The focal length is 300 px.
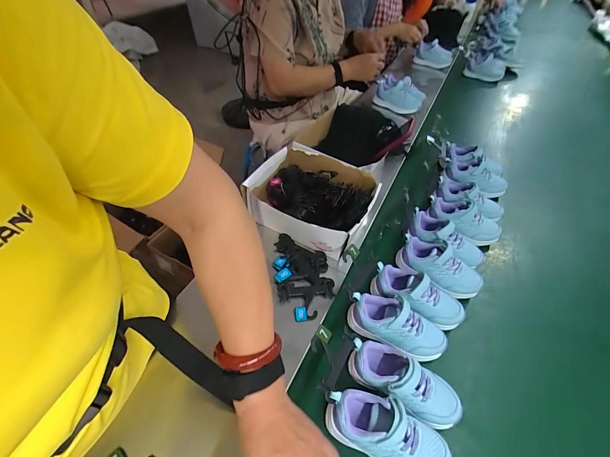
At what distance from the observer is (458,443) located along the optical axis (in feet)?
1.431

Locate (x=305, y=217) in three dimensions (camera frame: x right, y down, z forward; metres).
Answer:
(0.000, -0.021, 0.545)

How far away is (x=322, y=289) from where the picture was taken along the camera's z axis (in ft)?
1.795

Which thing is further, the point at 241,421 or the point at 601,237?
the point at 601,237

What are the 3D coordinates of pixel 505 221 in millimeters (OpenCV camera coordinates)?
(488, -18, 735)

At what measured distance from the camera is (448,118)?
3.982ft

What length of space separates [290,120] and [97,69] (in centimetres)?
92.8

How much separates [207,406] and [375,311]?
0.314 m

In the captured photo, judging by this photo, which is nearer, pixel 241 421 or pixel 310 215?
pixel 241 421

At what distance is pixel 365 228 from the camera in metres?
0.713

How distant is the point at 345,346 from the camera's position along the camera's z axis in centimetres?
45.5

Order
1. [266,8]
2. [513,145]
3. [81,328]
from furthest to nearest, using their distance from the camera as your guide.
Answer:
[513,145] → [266,8] → [81,328]

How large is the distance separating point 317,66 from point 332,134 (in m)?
0.206

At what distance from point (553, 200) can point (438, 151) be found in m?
0.316

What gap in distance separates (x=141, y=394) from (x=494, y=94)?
154.7 cm

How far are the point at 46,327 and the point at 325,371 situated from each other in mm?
333

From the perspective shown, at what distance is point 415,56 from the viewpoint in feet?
4.007

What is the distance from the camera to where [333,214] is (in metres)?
0.576

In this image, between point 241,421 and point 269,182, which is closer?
point 241,421

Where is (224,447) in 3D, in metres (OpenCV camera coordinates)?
(-0.115, 0.314, 0.431)

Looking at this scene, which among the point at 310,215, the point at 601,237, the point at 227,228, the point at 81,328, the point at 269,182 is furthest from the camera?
the point at 601,237

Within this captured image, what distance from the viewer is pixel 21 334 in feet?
0.519

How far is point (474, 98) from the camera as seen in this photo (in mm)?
1258
